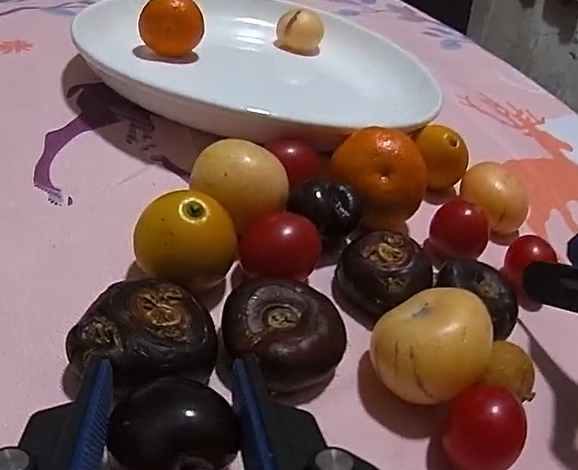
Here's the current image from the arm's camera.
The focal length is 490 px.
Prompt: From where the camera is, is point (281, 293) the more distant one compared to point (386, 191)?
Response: nope

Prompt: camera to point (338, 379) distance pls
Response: approximately 16 cm

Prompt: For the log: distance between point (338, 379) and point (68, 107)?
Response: approximately 22 cm

